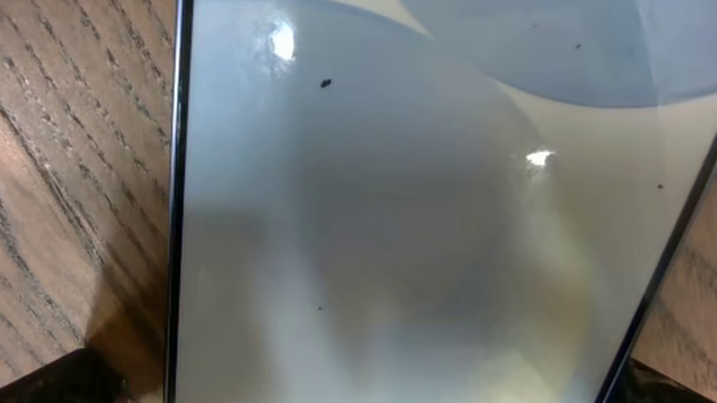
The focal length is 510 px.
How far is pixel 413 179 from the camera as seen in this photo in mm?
76

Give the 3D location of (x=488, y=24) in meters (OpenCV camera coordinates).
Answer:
(0.018, -0.024, 0.068)

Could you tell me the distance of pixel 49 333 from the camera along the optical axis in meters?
0.094

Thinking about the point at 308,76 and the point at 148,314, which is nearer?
the point at 308,76

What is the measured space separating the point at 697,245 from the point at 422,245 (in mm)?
49

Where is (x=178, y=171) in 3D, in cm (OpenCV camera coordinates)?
(-2.9, -0.5, 8.1)

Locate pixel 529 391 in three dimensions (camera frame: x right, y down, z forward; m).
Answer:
(0.030, 0.034, 0.090)

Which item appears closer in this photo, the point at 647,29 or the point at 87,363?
the point at 647,29

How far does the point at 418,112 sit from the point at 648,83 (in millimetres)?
33

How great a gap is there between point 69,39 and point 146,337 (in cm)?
5.3

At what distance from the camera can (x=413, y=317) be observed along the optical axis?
84mm

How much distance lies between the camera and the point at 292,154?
0.248 feet

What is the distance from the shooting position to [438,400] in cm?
9.0

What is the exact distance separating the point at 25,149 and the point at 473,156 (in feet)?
0.232

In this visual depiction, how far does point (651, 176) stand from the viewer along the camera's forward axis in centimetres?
7.7

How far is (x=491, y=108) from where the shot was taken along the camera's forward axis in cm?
7.3

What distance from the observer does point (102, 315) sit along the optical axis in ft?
0.304

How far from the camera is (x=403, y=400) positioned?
0.090 metres

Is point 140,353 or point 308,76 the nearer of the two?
point 308,76
